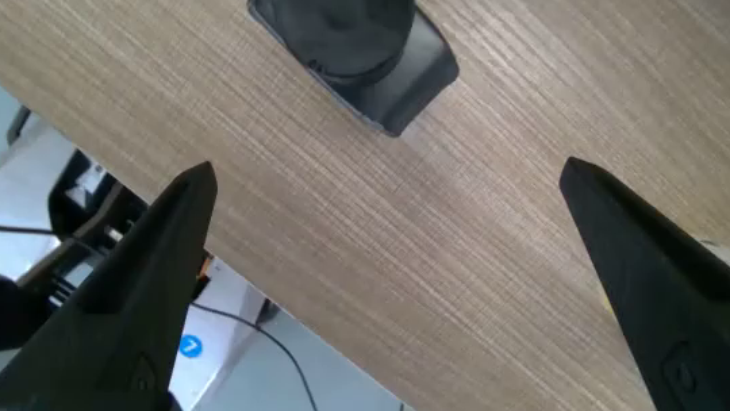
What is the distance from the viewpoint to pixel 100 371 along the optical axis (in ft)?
0.207

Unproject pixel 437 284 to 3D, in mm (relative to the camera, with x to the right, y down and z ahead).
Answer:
(39, 42, 239)

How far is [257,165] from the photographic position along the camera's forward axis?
0.748 ft

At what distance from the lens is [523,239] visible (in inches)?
9.20

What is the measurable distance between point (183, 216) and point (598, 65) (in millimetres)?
207

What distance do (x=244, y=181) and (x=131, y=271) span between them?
152 mm

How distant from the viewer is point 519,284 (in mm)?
238

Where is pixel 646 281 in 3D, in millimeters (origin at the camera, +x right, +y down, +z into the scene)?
(55, 15, 87)

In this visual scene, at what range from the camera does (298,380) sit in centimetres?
107.7

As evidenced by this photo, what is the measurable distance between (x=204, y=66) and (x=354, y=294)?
141 millimetres

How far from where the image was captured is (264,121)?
0.223m

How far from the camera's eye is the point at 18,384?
0.061 metres

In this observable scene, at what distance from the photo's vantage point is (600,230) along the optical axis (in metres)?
0.103

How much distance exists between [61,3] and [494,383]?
302 mm

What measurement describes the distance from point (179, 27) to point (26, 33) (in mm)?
79

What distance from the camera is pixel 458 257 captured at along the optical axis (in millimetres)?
236

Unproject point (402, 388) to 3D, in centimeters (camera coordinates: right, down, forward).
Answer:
(2.1, 10.3, 25.2)

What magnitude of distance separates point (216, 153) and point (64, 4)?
0.105 m
